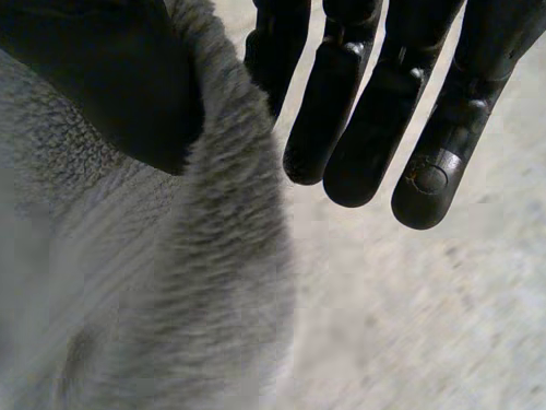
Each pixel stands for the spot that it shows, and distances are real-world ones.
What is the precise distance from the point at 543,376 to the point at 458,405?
0.175 meters

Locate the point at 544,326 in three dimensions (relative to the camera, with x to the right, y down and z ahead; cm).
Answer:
(44.8, 20.0, 68.2)

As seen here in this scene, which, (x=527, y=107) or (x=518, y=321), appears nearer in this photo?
(x=518, y=321)

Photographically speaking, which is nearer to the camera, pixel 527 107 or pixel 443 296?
pixel 443 296

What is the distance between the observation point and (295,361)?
0.540m

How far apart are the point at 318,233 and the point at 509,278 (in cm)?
34.8

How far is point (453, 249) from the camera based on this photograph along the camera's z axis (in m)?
0.673

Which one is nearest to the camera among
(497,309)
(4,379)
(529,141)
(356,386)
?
(4,379)

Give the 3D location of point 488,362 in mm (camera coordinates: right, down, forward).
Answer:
(326, 238, 628)

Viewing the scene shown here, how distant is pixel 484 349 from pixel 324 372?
0.880ft

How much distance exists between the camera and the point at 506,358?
640 millimetres

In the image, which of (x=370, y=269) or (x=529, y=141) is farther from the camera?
(x=529, y=141)

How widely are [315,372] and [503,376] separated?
1.024 ft

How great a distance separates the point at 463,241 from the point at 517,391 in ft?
0.790

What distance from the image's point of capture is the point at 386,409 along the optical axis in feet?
1.822

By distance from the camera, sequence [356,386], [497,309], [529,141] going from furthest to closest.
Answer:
[529,141], [497,309], [356,386]

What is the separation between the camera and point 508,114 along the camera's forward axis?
0.822 m

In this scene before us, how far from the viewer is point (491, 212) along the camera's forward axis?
72.5cm

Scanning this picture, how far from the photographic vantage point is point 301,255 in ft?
1.928

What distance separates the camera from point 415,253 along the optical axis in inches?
25.50

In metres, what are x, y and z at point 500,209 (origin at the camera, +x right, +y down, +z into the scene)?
(0.398, 0.008, 0.735)

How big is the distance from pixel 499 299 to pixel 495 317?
0.108 feet

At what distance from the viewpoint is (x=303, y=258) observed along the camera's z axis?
23.08 inches
